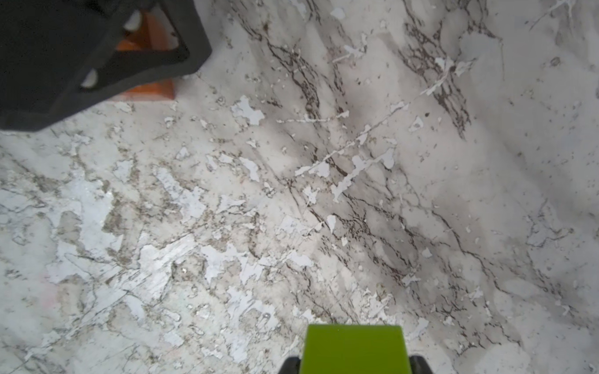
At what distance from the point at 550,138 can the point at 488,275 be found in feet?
0.308

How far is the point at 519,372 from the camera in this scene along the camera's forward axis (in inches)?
7.51

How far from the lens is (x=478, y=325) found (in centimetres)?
18.5

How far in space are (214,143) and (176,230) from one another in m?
0.048

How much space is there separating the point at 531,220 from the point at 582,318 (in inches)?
3.65

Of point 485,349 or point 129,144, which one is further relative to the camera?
point 485,349

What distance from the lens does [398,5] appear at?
0.530ft

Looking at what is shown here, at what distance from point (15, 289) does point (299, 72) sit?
17.8cm

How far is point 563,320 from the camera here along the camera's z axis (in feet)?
0.615

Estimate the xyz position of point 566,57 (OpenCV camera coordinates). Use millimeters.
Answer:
(168, -77, 167)

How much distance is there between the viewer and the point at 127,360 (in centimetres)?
17.9

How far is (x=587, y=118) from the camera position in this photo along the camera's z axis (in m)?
0.172

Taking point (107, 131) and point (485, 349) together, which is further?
point (485, 349)

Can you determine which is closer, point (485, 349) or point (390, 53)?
point (390, 53)

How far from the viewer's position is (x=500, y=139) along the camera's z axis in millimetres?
171

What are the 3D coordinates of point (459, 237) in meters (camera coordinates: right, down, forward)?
(0.104, 0.031, 0.177)

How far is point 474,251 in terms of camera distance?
17.9 centimetres

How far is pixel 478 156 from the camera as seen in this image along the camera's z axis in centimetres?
17.2

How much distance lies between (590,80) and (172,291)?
28.4cm

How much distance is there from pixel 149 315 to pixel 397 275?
145 millimetres

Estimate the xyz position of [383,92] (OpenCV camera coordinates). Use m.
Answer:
(0.049, -0.050, 0.166)
